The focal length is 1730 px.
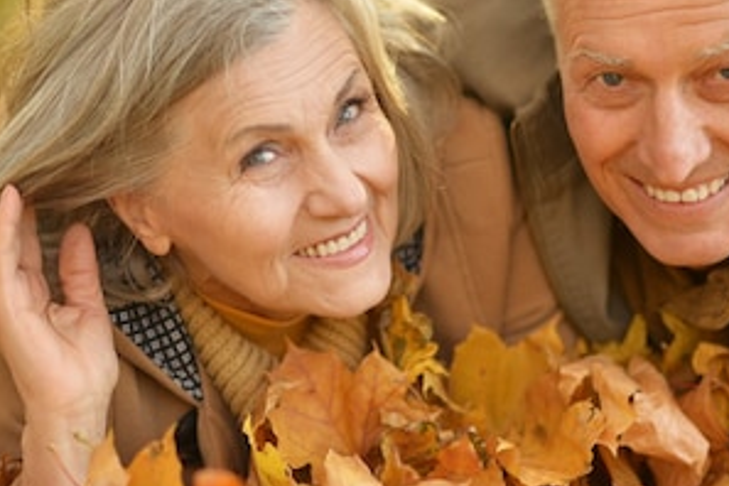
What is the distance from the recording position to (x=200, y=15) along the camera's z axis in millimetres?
2650

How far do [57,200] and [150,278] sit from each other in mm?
206

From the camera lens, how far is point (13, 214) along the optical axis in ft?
9.08

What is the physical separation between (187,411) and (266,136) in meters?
0.52

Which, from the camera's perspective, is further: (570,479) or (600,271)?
(600,271)

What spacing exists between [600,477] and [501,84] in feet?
2.45

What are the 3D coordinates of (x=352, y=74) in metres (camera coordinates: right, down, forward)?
(-0.02, -0.27, 2.76)

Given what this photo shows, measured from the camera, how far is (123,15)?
8.85ft

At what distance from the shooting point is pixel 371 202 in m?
2.82

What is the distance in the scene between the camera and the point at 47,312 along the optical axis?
2830 mm

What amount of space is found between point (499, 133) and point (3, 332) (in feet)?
3.03

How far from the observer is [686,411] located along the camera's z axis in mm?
2736

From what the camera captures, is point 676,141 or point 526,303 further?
point 526,303

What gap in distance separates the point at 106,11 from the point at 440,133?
641mm

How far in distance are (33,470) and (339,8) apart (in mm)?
871

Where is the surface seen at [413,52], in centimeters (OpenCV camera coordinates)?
(9, -33, 300)

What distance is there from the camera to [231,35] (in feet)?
8.69

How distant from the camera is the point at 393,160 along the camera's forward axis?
2.79 meters

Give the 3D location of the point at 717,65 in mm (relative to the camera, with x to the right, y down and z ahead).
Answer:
(524, -264, 2558)

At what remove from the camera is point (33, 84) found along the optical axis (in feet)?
9.32
